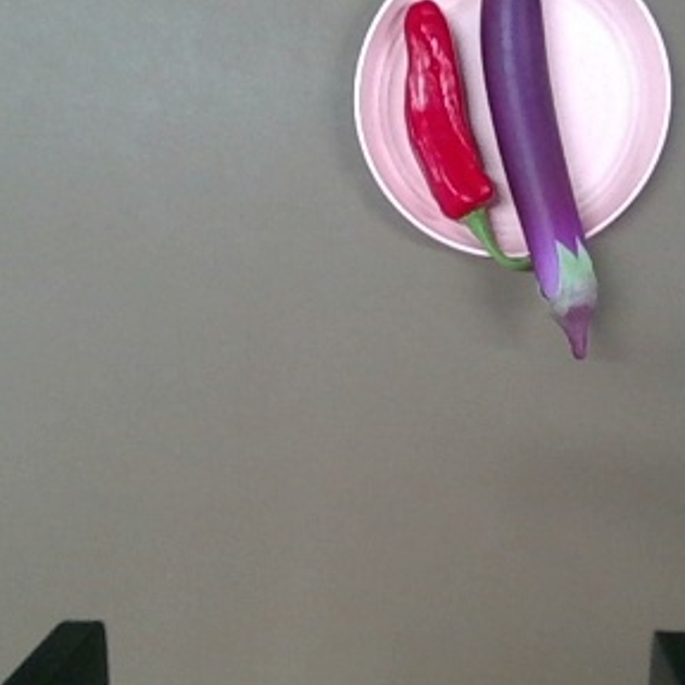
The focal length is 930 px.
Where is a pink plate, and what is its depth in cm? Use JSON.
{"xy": [612, 86], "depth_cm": 59.5}
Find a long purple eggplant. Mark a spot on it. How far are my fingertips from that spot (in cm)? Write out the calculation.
Where the fingertips would meet: pixel (380, 684), depth ≈ 16.4 cm
Long purple eggplant: pixel (512, 29), depth ≈ 55.4 cm
Ahead = object depth - fingertip depth = 55.4 - 16.4 = 39.0 cm
Right of the fingertips ≈ 5.5 cm
Down from the fingertips ≈ -24.6 cm
Distance = √(ahead² + right² + down²) = √(39.0² + 5.5² + (-24.6)²) = 46.4 cm
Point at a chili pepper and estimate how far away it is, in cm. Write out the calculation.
Position in the image: (438, 124)
Edge pixels: (407, 18), (485, 247)
Size in pixels = √((485 - 407)² + (247 - 18)²) = 242 px
Real size ≈ 15.0 cm
Distance = focal length × real size / size in pixels = 930 × 15.0 / 242 = 57.6 cm
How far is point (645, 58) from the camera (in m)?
0.58
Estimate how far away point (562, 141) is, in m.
0.57
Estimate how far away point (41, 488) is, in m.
0.66
